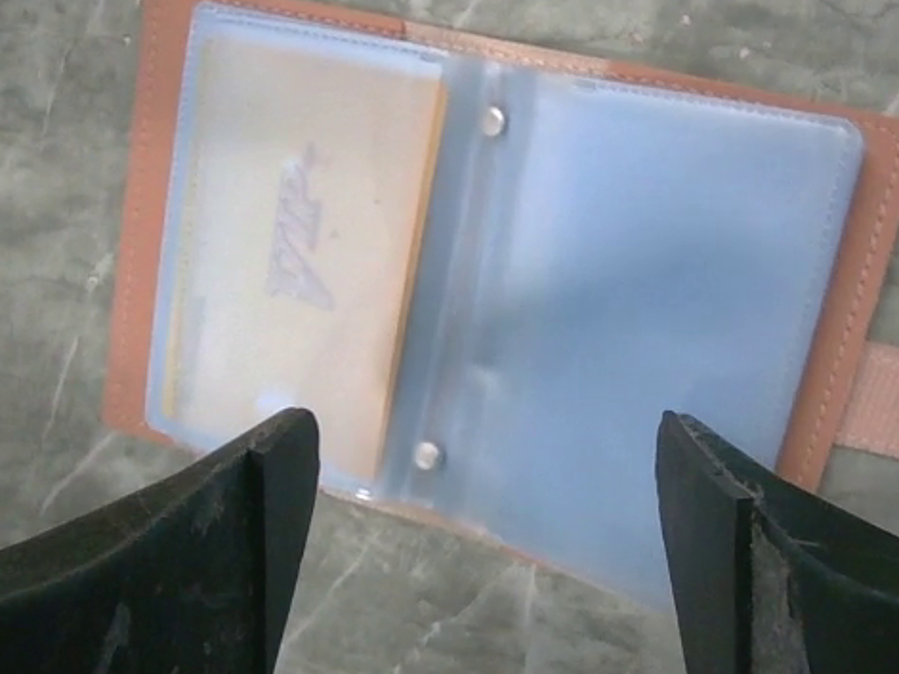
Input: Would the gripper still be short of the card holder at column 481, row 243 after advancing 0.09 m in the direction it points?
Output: no
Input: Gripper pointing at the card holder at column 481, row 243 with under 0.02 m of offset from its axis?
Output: yes
